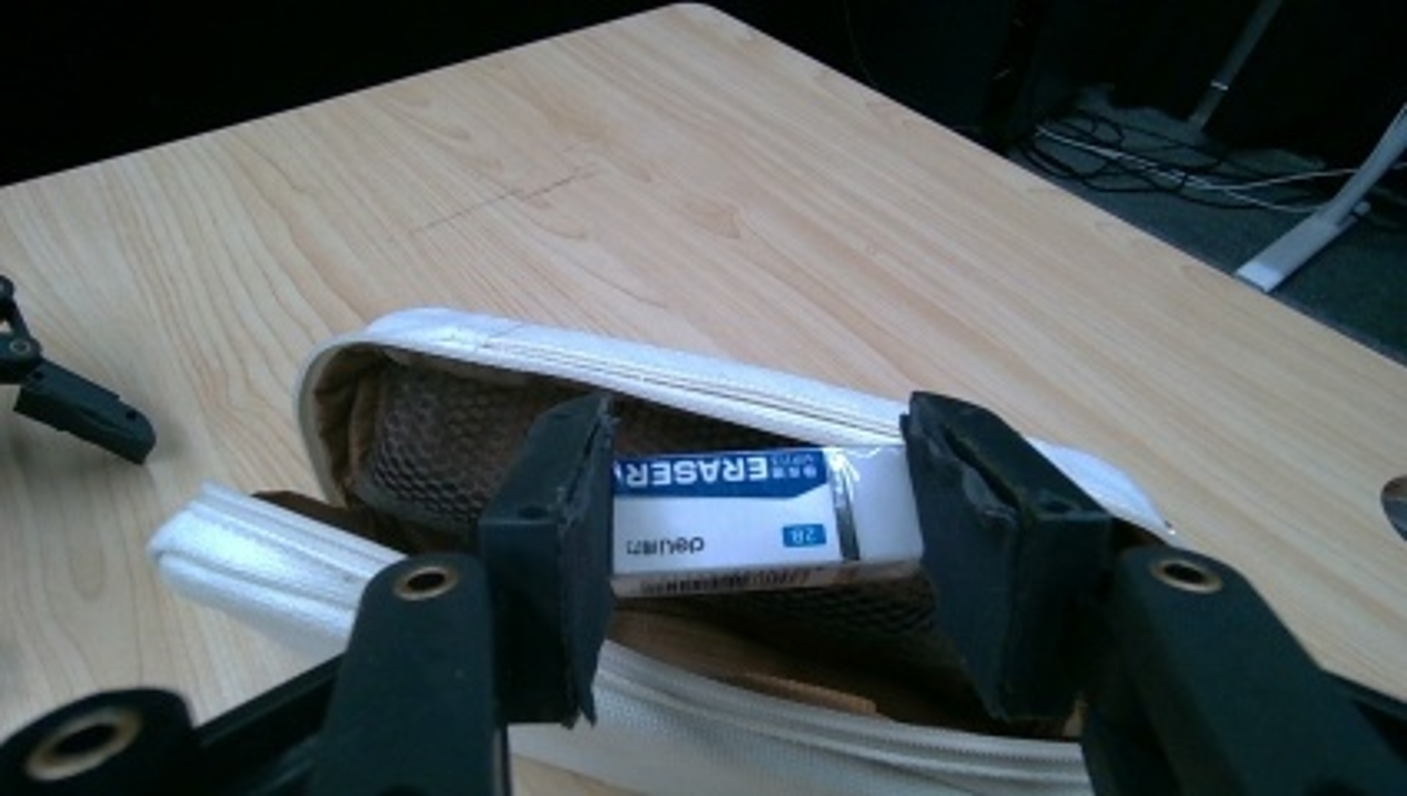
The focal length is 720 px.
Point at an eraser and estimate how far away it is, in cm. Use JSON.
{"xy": [754, 499], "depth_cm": 10.0}
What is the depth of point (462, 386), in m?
0.179
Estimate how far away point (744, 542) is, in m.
0.096
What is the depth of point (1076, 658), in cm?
7.2
